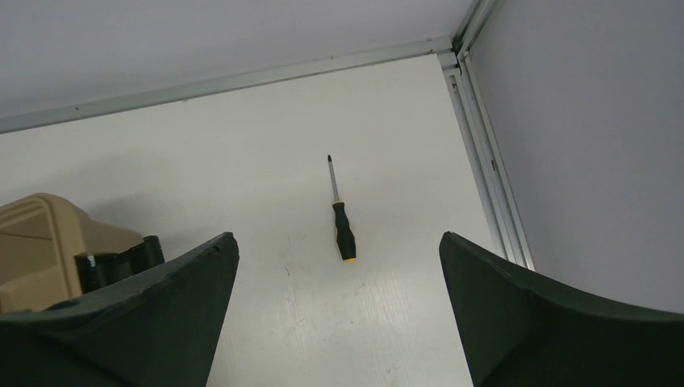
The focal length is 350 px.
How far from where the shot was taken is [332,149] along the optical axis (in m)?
0.52

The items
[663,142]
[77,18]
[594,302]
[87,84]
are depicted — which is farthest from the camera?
[87,84]

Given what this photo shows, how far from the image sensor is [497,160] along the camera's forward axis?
544 mm

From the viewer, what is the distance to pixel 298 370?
45.5cm

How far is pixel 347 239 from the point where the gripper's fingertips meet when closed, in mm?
321

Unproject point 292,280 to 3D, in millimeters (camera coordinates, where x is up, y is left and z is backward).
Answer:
(-116, 69, -478)

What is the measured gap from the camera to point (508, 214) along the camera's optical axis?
0.53 meters

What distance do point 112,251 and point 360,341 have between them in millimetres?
314

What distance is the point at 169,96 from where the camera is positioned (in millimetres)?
531

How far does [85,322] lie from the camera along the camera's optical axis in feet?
0.20

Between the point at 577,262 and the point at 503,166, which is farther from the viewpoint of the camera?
the point at 503,166

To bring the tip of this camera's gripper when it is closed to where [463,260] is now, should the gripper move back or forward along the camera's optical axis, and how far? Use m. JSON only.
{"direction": "back", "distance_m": 0.028}

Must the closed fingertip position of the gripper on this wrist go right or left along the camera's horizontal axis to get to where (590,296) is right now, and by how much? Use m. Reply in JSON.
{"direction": "right", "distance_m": 0.058}

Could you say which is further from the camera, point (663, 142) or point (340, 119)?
point (340, 119)

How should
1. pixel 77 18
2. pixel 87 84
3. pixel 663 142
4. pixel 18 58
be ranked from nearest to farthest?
1. pixel 663 142
2. pixel 77 18
3. pixel 18 58
4. pixel 87 84

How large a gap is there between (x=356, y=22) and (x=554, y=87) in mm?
269

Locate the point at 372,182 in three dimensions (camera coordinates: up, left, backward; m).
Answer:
(0.020, -0.043, -0.506)

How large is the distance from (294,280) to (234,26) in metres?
0.34

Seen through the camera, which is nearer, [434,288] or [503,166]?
[434,288]

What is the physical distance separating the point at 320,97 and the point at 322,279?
271 mm

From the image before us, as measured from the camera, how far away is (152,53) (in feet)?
1.50

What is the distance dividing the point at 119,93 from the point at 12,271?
0.28m

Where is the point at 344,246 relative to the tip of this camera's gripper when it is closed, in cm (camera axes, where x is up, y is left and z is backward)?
(-4.8, -0.4, -31.6)

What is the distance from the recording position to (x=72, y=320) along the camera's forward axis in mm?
59

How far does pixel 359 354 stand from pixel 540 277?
0.41 meters

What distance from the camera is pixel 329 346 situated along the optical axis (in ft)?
1.51

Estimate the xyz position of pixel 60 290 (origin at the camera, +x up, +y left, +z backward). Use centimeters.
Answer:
(-12.8, 38.3, -46.8)
